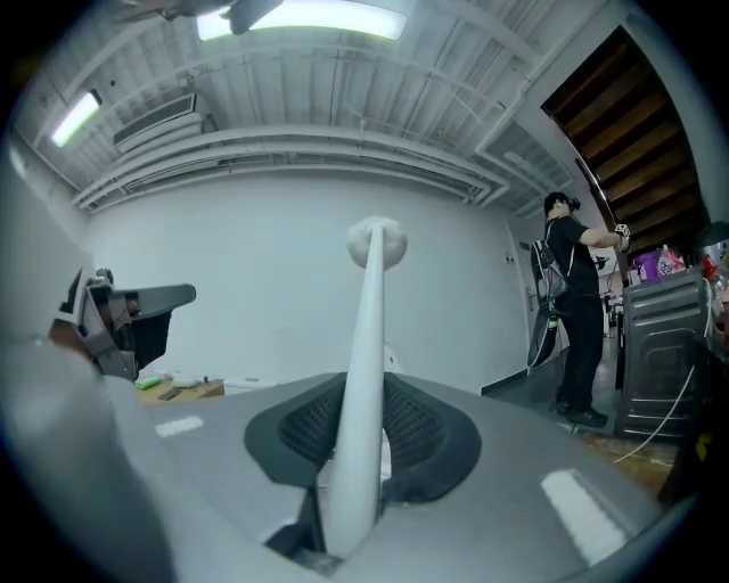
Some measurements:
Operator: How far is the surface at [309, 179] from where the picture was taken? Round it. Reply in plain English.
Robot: It's about 5 feet away.
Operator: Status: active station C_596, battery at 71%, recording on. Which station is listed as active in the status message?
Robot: Station C_596
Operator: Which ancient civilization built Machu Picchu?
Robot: Machu Picchu was built by the Inca in the 15th century, so it is not truly ancient.
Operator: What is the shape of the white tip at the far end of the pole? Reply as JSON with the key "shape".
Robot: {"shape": "round"}
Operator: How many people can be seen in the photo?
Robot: Just one
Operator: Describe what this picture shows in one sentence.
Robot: A fisheye view of an indoor workspace shows a long white rod in the foreground above a grey surface, with someone in dark clothes standing at the right.
